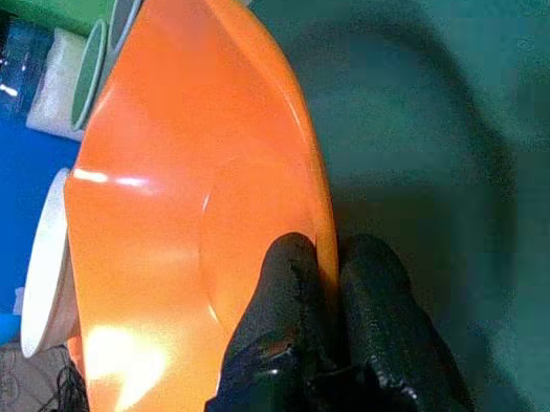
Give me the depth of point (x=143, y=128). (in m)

Looks like 0.196m.

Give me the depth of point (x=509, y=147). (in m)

It's roughly 0.095m from the lens.

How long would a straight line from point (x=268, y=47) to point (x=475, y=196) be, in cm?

6.4cm or so.

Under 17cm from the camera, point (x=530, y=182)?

Yep

